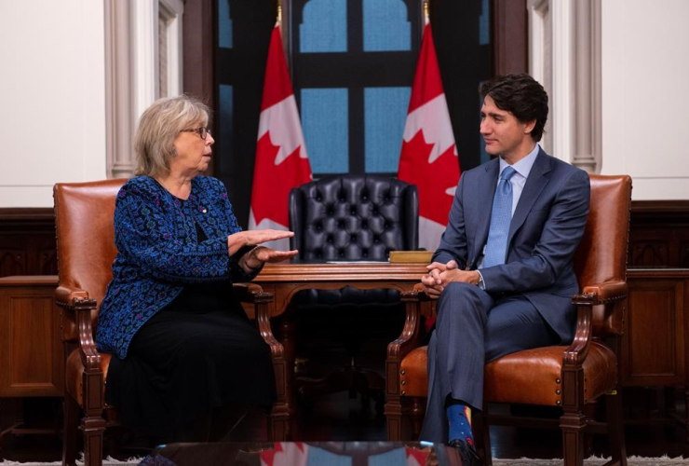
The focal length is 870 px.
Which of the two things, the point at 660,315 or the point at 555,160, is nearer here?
the point at 555,160

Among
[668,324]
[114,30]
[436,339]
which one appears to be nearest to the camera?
[436,339]

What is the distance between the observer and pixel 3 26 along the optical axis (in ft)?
15.9

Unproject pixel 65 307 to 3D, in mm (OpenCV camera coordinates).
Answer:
(-947, 251, 2965)

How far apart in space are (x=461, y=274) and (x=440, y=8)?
380 cm

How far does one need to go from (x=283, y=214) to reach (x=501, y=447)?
2.57 m

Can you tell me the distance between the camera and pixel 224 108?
6227 mm

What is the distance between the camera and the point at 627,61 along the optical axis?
4820 millimetres

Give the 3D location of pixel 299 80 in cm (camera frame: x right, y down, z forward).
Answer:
(-33, -110, 632)

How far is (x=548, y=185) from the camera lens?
3.02m

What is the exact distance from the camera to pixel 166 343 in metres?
2.73

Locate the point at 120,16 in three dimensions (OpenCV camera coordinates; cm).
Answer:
(-123, -119, 482)

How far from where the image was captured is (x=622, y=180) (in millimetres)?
3168

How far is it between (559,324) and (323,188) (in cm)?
225

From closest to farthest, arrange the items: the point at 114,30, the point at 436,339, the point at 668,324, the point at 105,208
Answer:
the point at 436,339
the point at 105,208
the point at 668,324
the point at 114,30

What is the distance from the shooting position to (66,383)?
9.88 ft

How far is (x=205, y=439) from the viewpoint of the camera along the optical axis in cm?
275

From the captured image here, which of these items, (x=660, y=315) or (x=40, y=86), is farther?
(x=40, y=86)

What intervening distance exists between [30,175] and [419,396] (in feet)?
9.63

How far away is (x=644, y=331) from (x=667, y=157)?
4.20ft

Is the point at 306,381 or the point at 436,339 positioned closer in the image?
the point at 436,339

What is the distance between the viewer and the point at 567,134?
509cm

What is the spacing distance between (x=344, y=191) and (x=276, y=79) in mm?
1417
